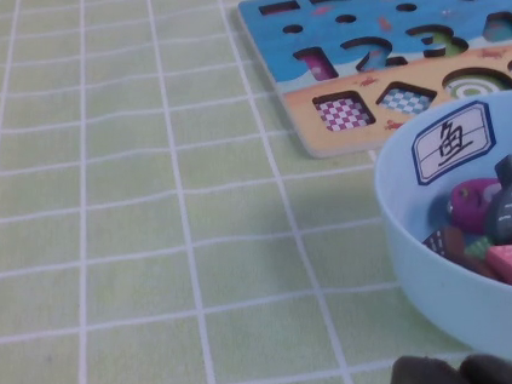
### If the hand sits mid-frame, which side of it, right or left, has more room to spare because of the magenta fish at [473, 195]? Format: JSON
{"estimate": "left"}

### Compared with the spot now at the image centre, does the pale blue bowl at [502, 320] slip out of the picture earlier or later when the camera turns left? Format: JSON
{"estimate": "earlier"}

### Suppose the pale blue bowl at [502, 320] gets nudged to the left in the picture; would it end up more centred? Format: JSON
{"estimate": "yes"}

